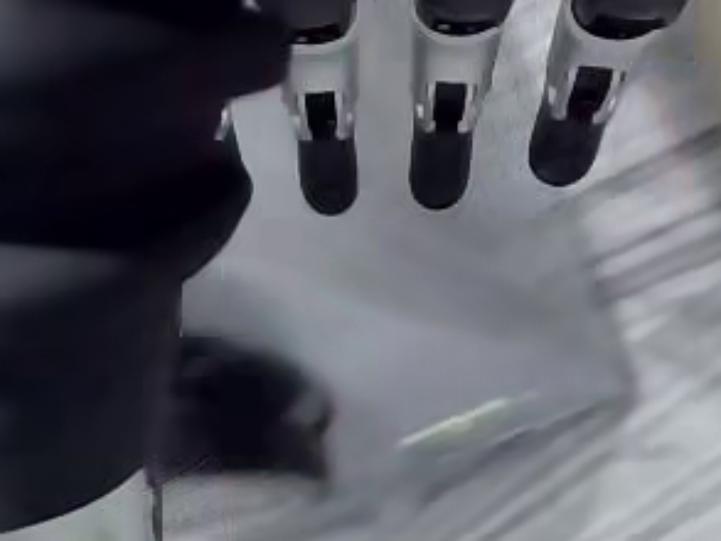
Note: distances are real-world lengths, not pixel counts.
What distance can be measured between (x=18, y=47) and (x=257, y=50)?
1.9 centimetres

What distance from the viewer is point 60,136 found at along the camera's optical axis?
44 mm

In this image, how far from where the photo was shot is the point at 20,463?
0.05m

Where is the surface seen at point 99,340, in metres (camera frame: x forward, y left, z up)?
(0.049, 0.017, -0.005)

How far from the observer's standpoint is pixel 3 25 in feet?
0.14

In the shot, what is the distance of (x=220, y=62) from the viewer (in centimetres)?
5.4

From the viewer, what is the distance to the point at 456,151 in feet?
0.62

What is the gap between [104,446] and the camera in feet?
0.18

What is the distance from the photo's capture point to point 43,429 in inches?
2.00

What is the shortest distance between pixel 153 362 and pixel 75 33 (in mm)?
22

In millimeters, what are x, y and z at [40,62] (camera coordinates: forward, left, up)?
(44, 18, 12)

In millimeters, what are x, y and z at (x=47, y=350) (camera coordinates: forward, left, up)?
(48, 21, -5)

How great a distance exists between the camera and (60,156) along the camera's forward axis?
0.04 meters

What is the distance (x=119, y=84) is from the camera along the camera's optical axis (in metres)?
0.05
